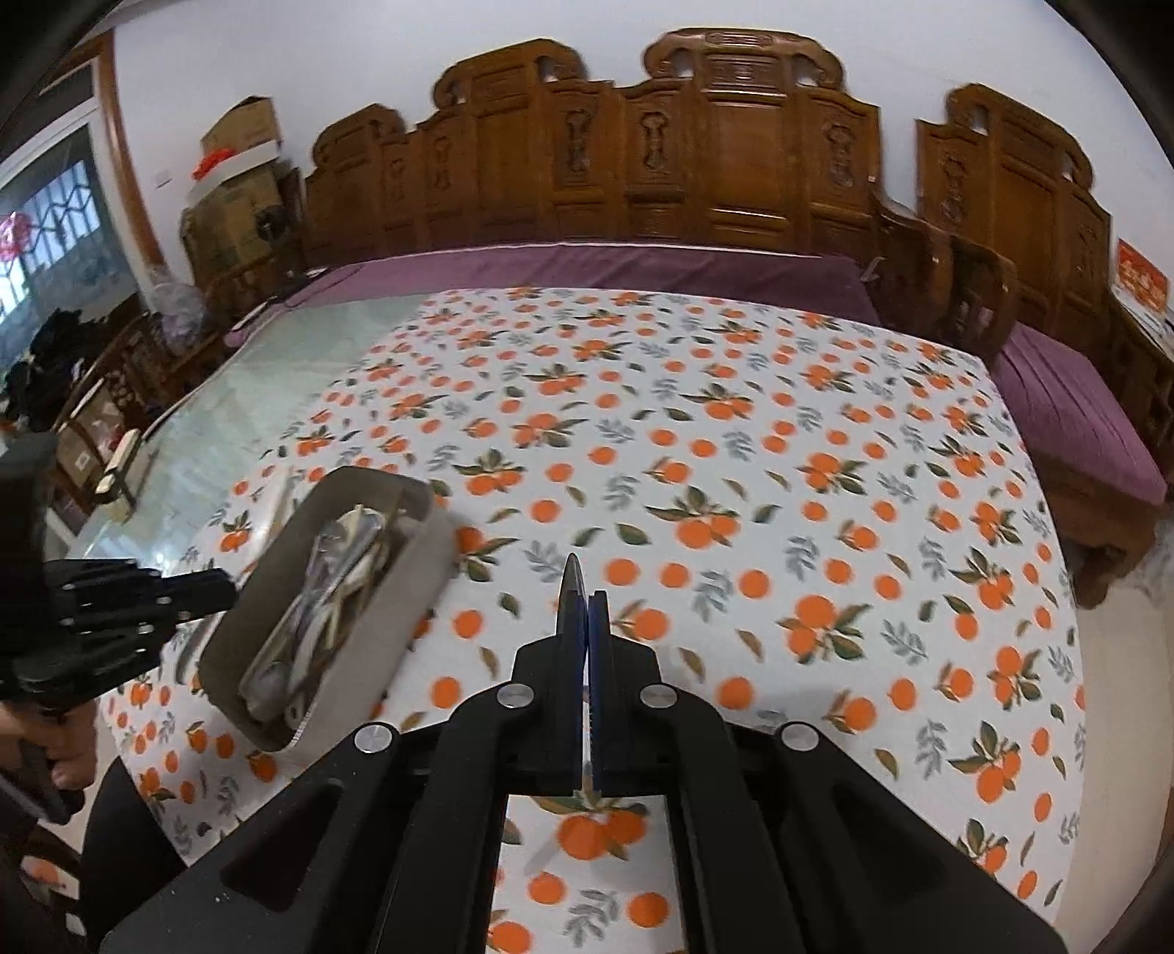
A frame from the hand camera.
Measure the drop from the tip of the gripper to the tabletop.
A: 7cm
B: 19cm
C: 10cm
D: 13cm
D
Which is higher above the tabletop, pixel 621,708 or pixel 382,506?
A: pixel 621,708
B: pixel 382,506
A
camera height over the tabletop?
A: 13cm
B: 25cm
B
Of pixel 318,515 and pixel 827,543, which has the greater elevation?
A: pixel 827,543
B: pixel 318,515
B
